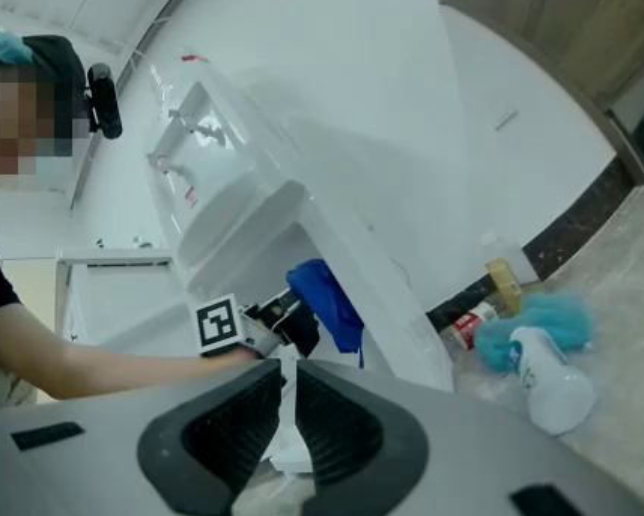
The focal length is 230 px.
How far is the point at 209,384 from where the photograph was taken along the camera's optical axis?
6.9 centimetres

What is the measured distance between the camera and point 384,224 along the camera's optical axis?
0.581 meters

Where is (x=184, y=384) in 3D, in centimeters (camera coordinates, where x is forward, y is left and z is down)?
(6.5, 4.7, 4.5)

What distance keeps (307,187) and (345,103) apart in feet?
1.610

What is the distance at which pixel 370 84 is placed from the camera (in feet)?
1.928

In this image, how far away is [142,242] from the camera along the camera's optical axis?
0.947m

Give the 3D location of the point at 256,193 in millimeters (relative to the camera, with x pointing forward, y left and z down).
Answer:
(293, 88, -89)

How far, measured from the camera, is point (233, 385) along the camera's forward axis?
0.071 m

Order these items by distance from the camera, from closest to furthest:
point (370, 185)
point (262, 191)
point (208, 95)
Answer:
point (262, 191) → point (208, 95) → point (370, 185)

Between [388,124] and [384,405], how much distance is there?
67.6cm

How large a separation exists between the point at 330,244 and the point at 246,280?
187 mm

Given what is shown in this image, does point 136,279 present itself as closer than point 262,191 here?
No

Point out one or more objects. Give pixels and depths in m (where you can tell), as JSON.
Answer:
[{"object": "blue soft cloth", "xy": [327, 300], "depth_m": 0.300}, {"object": "teal fluffy cloth", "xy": [548, 319]}, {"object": "white spray bottle", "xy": [548, 382]}, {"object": "thin whitish scrap", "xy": [291, 447]}, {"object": "black-and-white marker cube", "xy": [217, 322], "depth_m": 0.260}, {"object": "white plastic water dispenser", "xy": [252, 211]}]

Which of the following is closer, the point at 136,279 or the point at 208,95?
the point at 208,95

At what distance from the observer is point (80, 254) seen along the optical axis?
517 mm

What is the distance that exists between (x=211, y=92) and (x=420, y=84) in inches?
21.85

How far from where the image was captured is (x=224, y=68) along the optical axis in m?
0.826

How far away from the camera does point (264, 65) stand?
739 millimetres
